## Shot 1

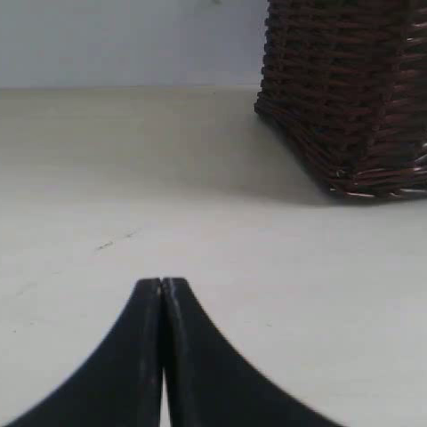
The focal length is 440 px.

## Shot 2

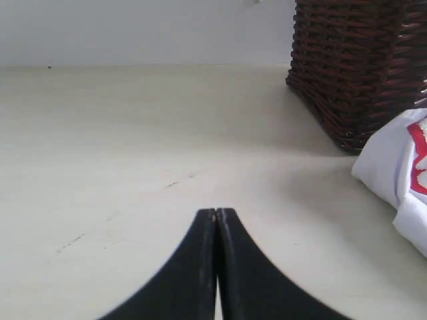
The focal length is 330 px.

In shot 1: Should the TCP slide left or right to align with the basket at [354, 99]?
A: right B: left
A
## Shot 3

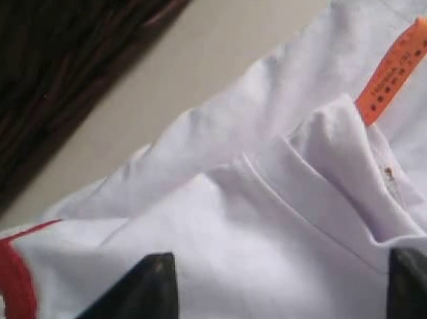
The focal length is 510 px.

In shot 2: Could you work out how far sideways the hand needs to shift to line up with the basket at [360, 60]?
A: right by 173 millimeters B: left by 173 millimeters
A
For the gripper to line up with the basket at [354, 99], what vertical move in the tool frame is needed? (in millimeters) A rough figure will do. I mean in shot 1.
up by 12 millimeters
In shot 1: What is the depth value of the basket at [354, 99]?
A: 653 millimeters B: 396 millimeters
B
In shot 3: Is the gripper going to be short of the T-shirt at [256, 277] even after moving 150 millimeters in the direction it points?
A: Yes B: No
B
